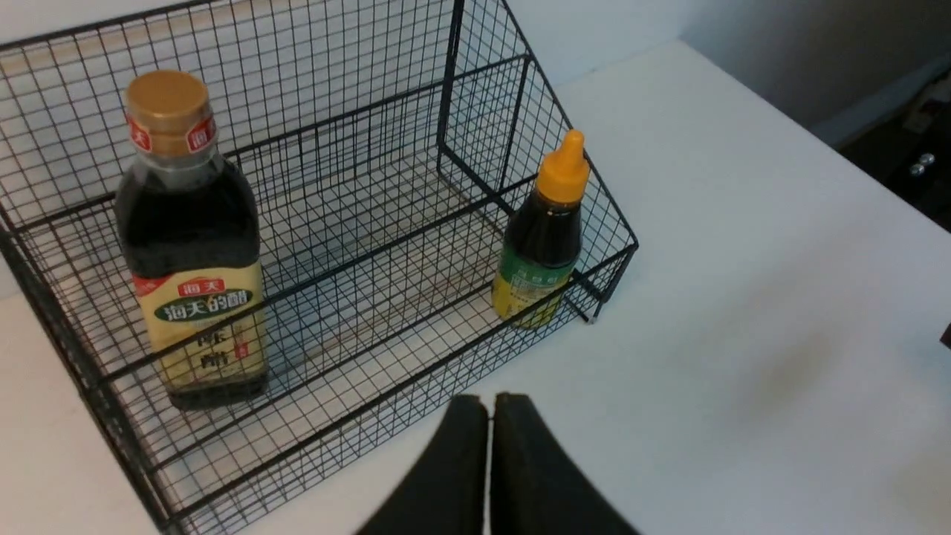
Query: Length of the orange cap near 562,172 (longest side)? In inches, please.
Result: Around 1.8 in.
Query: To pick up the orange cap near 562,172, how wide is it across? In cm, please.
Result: Around 3.0 cm.
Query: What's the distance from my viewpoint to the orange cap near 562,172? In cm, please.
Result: Around 42.5 cm.
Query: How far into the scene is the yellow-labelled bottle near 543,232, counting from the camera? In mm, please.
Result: Around 454 mm.
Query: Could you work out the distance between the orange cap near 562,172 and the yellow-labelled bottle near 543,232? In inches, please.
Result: Around 1.9 in.
